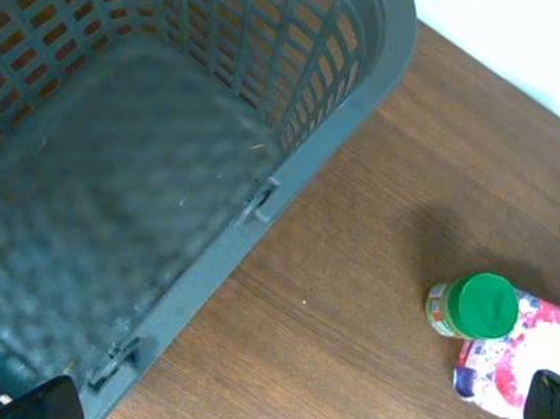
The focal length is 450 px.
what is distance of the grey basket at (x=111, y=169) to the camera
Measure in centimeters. 47.0 centimetres
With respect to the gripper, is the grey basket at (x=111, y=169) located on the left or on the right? left
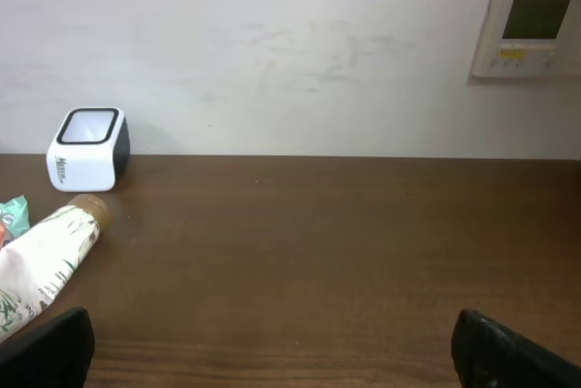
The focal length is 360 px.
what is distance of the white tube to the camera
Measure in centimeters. 29.0 centimetres
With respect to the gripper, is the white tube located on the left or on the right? left
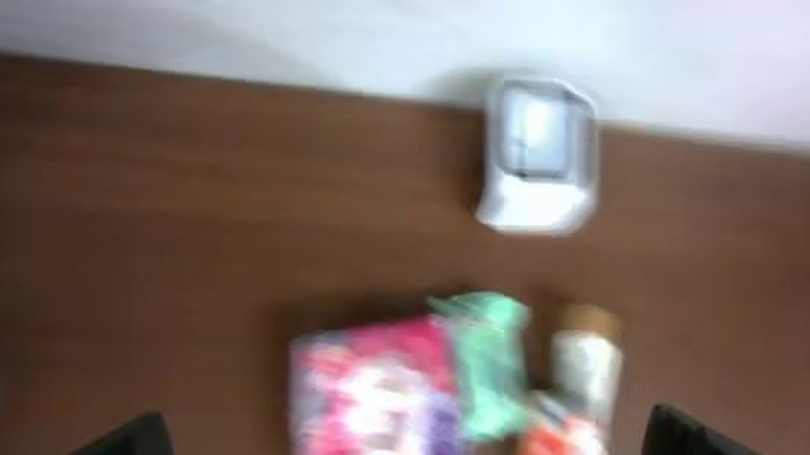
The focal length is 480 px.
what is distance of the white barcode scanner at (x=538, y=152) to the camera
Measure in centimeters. 43.6 centimetres
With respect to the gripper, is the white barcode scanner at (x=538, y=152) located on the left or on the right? right
